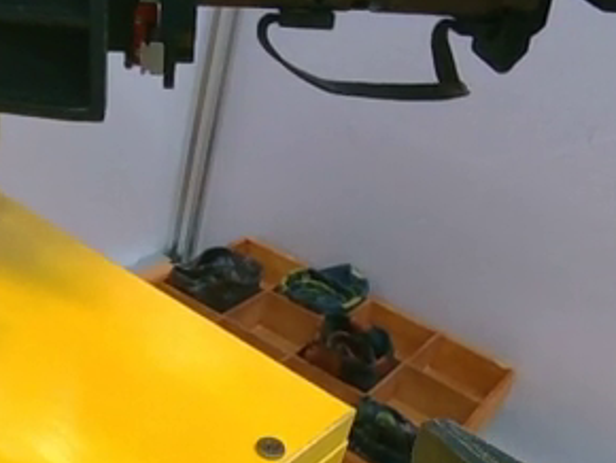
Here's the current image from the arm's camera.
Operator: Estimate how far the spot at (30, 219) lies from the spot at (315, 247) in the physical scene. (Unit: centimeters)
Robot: Around 68.8 cm.
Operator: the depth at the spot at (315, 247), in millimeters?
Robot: The spot at (315, 247) sits about 979 mm away.
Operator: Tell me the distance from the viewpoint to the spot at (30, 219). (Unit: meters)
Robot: About 0.300 m.
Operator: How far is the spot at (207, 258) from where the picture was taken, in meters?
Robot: It's roughly 0.906 m from the lens.
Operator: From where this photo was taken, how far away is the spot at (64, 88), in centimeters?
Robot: About 21.7 cm.
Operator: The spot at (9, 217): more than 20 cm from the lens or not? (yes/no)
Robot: Yes
